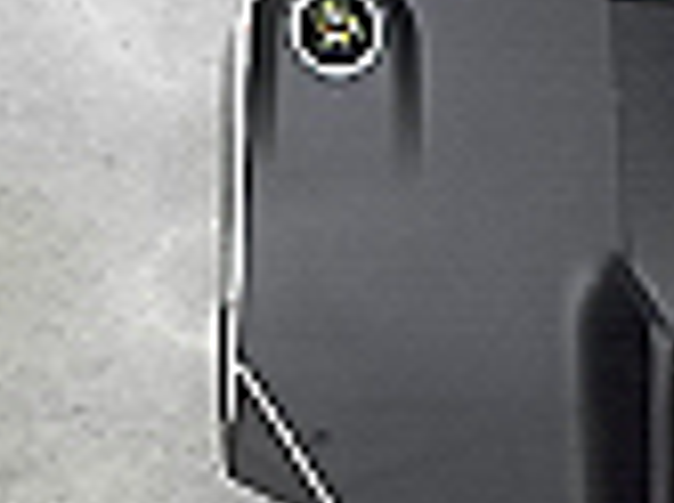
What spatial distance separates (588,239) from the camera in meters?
0.42

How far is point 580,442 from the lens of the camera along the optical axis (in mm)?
393

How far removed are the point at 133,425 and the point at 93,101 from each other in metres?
0.31

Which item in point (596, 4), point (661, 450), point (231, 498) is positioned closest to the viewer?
point (661, 450)

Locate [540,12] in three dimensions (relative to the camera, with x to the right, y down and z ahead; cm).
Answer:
(12.6, -14.9, 45.1)

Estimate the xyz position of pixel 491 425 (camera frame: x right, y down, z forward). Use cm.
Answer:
(8.6, 9.7, 39.9)

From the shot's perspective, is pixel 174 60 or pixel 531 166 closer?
pixel 531 166

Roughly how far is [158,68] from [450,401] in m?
0.48

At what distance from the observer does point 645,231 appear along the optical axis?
0.46 meters

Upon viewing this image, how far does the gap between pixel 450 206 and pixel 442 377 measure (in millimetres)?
99

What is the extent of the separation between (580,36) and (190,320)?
1.468 feet

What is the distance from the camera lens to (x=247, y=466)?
447 millimetres

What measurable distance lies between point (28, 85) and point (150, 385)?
0.30 m

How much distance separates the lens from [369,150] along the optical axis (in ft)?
1.41

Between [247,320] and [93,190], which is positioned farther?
[93,190]

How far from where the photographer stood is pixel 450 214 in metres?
0.42

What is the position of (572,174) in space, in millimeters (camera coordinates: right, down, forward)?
(142, -46, 431)

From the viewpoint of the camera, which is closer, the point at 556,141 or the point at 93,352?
the point at 556,141

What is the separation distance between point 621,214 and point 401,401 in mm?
172

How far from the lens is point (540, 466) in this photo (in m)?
0.39

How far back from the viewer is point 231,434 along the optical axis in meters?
0.44

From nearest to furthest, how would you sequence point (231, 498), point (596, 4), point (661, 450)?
point (661, 450)
point (596, 4)
point (231, 498)

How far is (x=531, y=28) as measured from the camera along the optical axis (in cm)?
44.8
